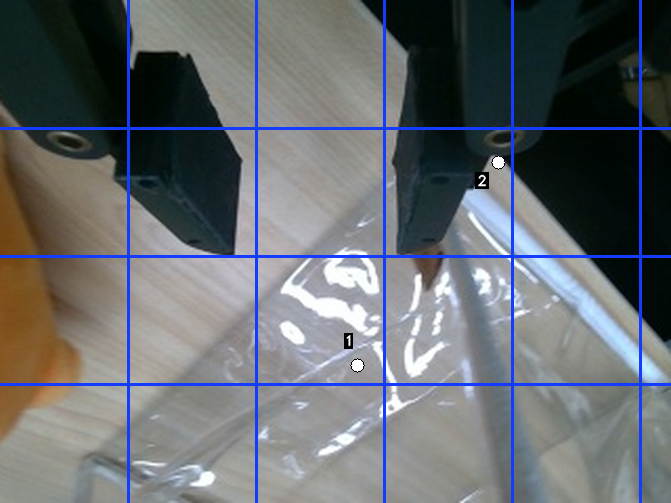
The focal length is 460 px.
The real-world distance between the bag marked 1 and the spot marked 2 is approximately 12 cm.
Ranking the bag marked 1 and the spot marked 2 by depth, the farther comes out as the bag marked 1.
